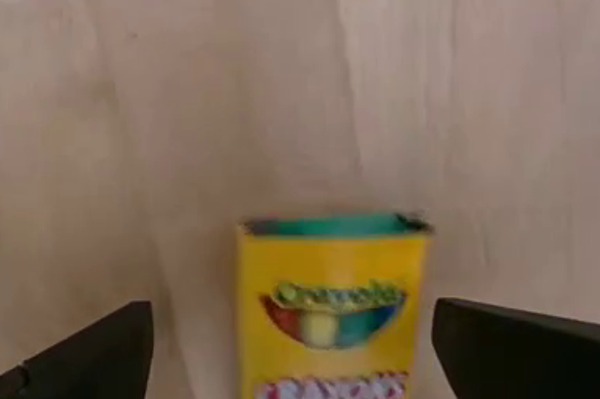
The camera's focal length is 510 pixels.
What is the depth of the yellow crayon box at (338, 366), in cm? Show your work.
Physical span: about 3.3 cm
Edge pixels: (238, 366), (411, 366)
Apparent span = 411 - 238 = 173 px
Depth = focal length * physical span / apparent span = 510 * 3.3 / 173 = 9.7 cm
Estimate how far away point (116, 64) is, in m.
0.10
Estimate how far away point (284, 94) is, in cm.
10.1
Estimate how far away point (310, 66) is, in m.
0.10
